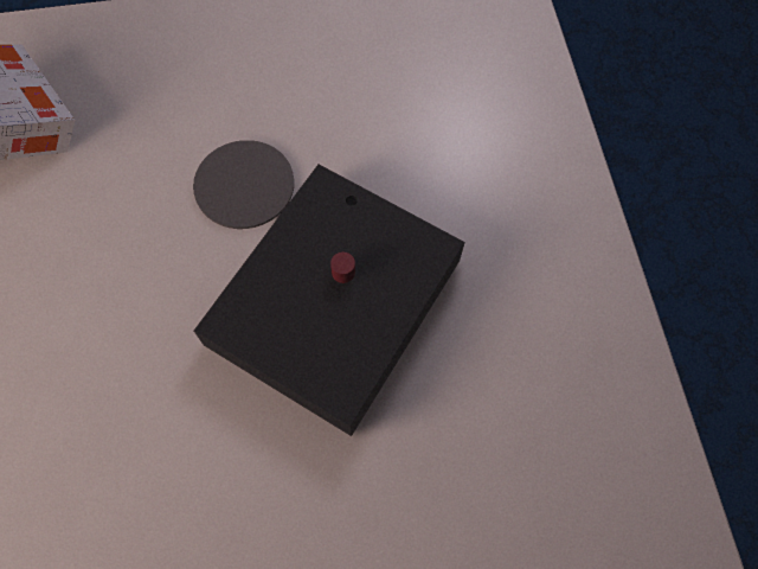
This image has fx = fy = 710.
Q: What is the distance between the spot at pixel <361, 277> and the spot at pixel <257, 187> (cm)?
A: 15
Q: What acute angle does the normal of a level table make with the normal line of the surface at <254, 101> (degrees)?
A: 0
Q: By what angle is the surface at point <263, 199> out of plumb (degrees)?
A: 90
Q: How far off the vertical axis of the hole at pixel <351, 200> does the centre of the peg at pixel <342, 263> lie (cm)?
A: 7
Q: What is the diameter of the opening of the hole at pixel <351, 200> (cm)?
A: 1
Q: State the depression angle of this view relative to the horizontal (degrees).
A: 67
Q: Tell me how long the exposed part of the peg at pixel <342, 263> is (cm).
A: 2
